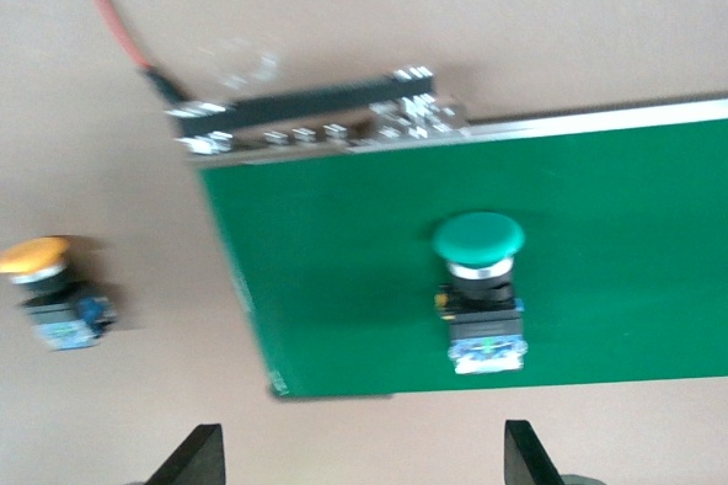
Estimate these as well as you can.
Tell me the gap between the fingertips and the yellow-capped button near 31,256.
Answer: 27.8 cm
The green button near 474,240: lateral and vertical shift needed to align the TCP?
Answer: right 4.6 cm and up 6.3 cm
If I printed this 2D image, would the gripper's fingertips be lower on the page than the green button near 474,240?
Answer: yes
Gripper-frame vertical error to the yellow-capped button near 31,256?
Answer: up 4.7 cm
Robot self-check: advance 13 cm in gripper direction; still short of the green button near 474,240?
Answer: no
